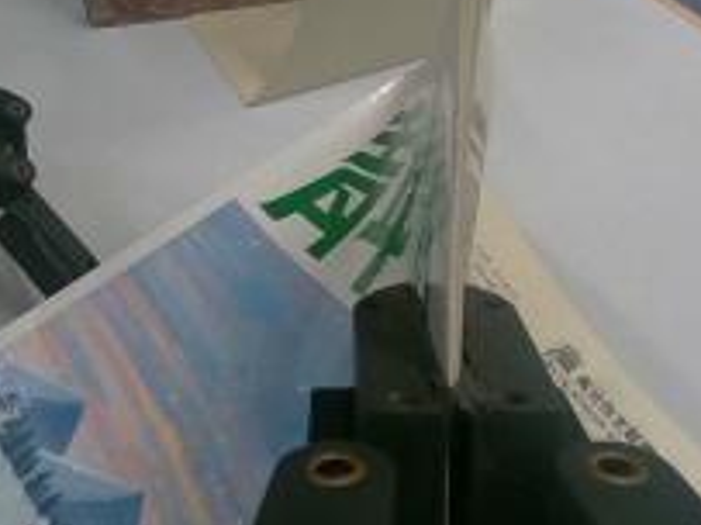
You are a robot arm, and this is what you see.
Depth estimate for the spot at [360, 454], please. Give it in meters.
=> about 0.073m
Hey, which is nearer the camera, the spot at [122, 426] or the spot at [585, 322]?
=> the spot at [122, 426]
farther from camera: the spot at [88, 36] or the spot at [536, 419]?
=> the spot at [88, 36]
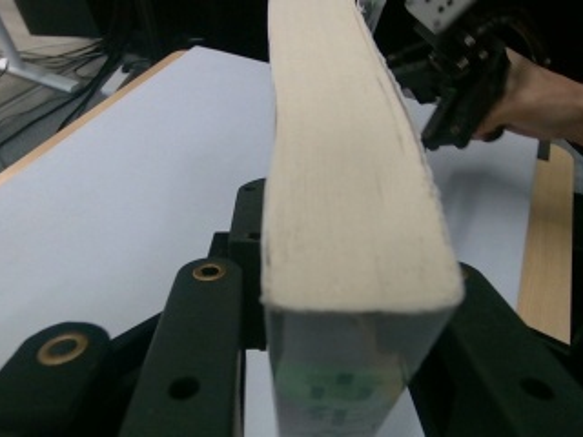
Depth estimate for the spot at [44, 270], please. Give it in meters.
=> about 0.342m
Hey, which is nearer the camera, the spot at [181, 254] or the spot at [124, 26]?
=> the spot at [181, 254]
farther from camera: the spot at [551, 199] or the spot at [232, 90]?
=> the spot at [232, 90]
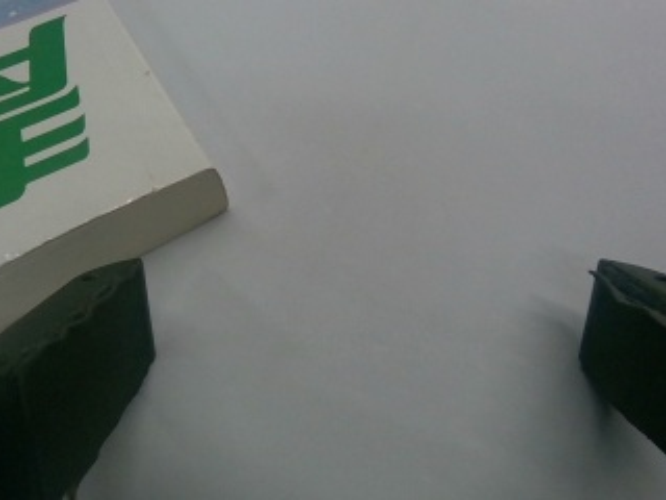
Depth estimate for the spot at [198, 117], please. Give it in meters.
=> about 0.126m
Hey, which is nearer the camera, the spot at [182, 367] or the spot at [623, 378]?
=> the spot at [623, 378]
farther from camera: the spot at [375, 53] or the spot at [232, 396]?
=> the spot at [375, 53]
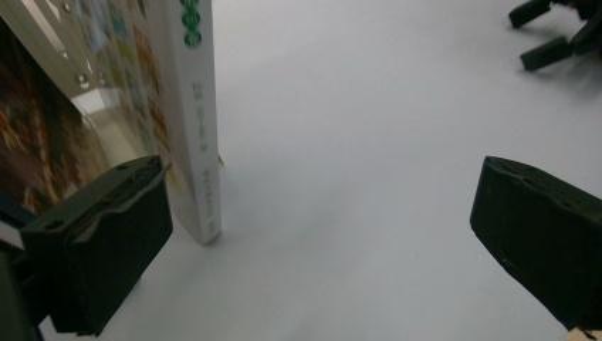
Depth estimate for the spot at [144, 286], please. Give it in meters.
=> about 0.201m
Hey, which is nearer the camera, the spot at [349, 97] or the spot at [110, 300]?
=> the spot at [110, 300]
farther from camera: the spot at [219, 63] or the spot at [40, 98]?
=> the spot at [219, 63]
